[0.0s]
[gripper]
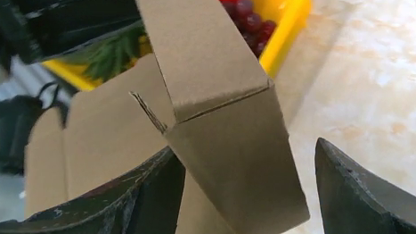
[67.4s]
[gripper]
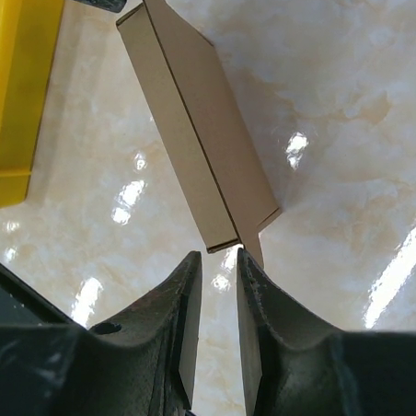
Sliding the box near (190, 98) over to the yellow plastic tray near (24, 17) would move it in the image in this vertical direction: up.
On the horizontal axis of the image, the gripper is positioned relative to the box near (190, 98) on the right.
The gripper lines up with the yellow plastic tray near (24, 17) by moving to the left.
